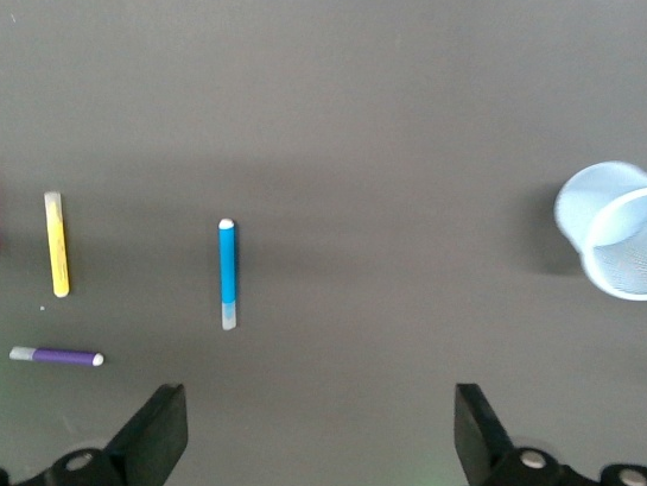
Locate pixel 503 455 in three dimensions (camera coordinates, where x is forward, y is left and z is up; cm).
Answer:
(11.0, -4.4, -5.2)

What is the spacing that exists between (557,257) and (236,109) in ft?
1.130

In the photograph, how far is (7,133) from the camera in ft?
1.686

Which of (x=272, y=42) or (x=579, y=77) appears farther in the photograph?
(x=272, y=42)

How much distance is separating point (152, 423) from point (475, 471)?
0.090m

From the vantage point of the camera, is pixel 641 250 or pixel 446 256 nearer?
pixel 641 250

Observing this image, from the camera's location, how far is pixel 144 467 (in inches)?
4.88

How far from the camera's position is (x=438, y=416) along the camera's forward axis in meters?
0.544

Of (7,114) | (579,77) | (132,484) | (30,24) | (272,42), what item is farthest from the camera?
(7,114)

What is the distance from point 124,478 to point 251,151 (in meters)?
0.379

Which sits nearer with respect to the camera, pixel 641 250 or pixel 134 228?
pixel 641 250

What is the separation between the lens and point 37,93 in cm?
48.7

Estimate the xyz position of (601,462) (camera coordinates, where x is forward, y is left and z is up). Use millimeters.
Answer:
(523, -325, -257)

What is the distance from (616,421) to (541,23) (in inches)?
16.84

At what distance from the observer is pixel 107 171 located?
50.7 cm

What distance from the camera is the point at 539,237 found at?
0.436 m

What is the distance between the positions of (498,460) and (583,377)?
45.3 cm

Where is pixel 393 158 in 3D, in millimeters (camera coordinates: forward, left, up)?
(436, -67, 81)

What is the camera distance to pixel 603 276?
0.354 m

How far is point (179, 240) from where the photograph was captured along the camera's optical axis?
0.522 meters

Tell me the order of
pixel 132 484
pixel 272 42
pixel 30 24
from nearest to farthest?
1. pixel 132 484
2. pixel 272 42
3. pixel 30 24

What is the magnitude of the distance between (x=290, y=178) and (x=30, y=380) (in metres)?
0.506

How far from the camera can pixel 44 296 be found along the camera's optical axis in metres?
0.598
